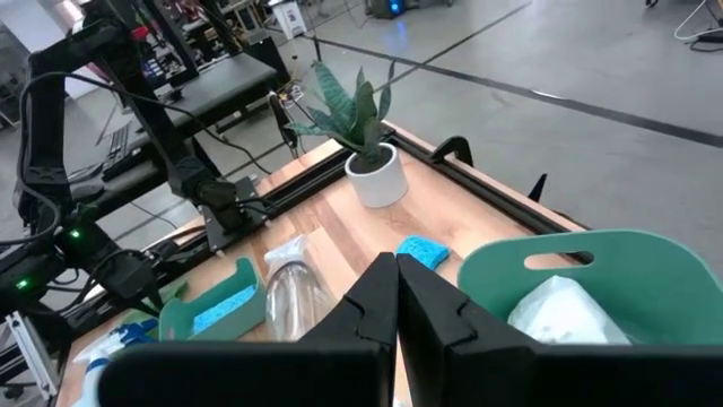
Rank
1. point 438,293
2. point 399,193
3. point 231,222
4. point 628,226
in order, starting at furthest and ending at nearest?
point 628,226
point 231,222
point 399,193
point 438,293

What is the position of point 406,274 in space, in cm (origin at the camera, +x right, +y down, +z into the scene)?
(1.1, 1.6, 8.8)

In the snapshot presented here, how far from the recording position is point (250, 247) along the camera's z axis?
701 mm

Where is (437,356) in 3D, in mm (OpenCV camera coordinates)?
(13, 27, 65)

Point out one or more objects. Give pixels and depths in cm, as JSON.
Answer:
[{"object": "white cloth", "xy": [566, 311], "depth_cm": 32.8}]

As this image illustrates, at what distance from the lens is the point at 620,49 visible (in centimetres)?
246.1

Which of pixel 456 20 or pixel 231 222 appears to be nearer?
pixel 231 222

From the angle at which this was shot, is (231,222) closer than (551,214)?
No

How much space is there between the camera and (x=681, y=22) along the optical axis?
244.7cm

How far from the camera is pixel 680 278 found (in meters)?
0.29

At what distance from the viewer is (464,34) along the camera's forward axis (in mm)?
3635

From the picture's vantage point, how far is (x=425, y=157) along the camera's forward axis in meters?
0.69

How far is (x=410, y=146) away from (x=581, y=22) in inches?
122.29

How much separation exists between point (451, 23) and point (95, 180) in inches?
155.25

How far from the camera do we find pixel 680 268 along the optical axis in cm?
29.1

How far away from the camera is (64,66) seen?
1.568 feet

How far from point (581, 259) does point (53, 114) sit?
70.5 centimetres

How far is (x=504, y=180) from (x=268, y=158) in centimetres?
181.4
